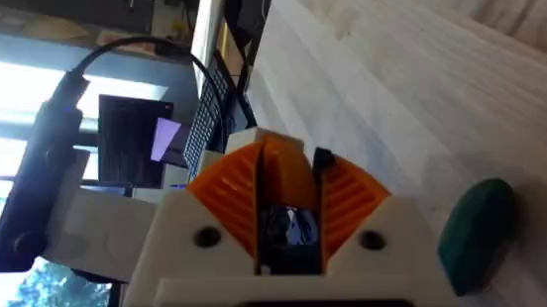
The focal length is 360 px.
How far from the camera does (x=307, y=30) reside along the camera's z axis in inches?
22.45

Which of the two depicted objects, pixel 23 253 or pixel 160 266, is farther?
pixel 23 253

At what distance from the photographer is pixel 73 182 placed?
0.912 feet

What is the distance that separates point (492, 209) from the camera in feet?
0.730

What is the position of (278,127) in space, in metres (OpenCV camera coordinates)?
(0.010, -0.047, 0.651)

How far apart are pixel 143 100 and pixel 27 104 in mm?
1475

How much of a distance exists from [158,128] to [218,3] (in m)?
0.807

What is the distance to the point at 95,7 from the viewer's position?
15.886 ft

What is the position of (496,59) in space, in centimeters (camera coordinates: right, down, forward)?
(15.8, -6.6, 25.1)

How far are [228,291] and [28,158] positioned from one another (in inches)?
9.04

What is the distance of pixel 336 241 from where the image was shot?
143 mm

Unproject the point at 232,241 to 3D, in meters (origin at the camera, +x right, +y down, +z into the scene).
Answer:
(-0.016, 0.033, 0.139)

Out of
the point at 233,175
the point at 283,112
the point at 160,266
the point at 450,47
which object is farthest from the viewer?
the point at 283,112

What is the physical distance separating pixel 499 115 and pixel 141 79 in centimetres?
325.8

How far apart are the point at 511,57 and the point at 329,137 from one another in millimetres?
252

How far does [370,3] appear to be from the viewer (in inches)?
16.14

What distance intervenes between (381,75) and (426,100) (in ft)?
0.251

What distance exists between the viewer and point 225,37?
1739 mm

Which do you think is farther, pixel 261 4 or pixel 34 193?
pixel 261 4

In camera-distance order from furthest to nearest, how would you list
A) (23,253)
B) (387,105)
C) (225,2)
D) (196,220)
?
(225,2), (387,105), (23,253), (196,220)

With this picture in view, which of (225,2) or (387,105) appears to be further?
(225,2)

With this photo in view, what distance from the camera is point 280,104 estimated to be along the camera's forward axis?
0.652m

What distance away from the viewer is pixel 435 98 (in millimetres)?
303
